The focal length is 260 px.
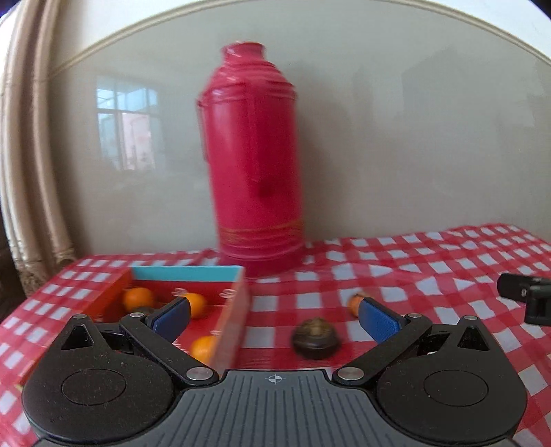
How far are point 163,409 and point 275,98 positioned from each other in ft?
1.110

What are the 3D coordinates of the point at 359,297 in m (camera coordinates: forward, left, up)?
(0.267, -0.092, -0.066)

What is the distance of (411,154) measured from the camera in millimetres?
445

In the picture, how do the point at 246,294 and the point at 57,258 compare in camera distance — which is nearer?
the point at 246,294

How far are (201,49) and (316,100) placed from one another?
0.255m

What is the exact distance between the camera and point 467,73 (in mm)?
363

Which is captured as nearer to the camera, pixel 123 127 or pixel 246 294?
pixel 246 294

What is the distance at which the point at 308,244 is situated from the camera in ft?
1.540

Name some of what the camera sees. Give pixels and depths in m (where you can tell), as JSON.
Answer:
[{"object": "dark brown fruit", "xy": [314, 339], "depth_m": 0.219}, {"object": "tall pink-red thermos", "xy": [256, 161], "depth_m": 0.306}, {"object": "small orange", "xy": [354, 303]}]

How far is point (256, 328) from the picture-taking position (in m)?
0.273

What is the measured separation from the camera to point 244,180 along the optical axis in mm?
332

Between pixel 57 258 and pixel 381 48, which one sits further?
pixel 57 258

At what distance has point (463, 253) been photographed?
1.189 feet

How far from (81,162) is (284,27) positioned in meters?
0.554

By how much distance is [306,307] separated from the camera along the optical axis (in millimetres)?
301

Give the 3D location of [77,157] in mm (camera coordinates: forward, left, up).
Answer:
(481, 495, 201)

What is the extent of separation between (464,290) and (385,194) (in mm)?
261

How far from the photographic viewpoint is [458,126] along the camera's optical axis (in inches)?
16.19
